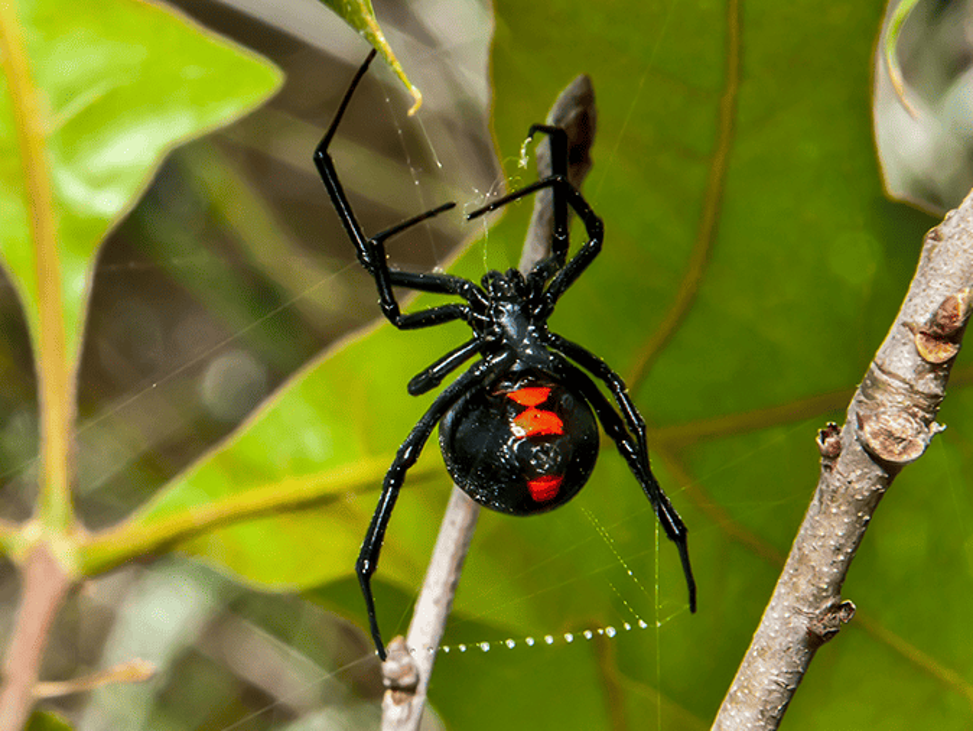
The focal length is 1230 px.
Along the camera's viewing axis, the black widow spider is 59 millimetres out.
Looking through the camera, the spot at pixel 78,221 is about 67 millimetres away.
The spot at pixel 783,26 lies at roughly 57 millimetres from the camera.
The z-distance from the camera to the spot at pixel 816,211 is 62 millimetres.
